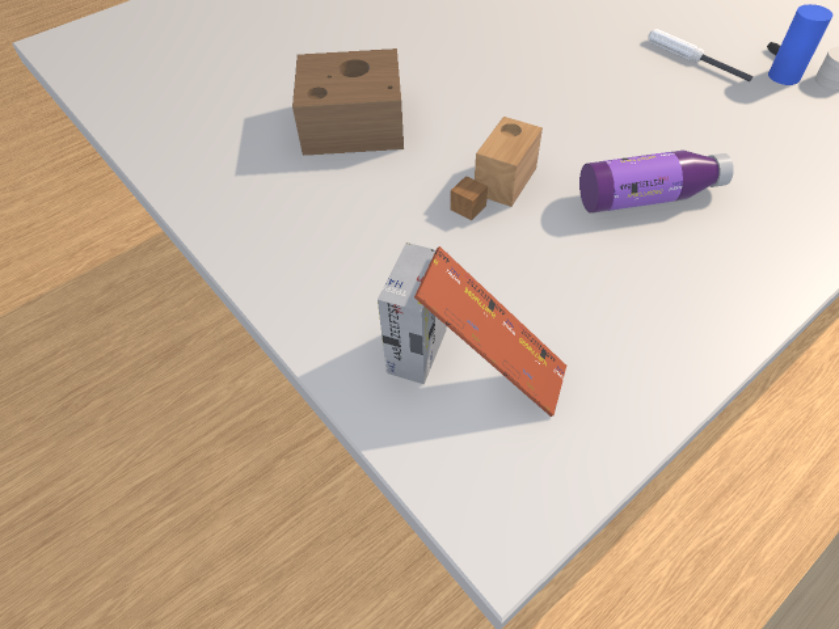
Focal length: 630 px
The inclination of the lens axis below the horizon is 53°.
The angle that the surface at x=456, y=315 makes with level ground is 44°.
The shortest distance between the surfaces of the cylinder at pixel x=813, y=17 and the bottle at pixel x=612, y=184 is 7.8 in.
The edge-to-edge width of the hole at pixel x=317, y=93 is 0.8 in.
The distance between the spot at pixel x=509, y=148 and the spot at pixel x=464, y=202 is 2.5 in.
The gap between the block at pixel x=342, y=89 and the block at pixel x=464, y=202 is 3.7 in.
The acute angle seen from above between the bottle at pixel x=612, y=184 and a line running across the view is 10°.
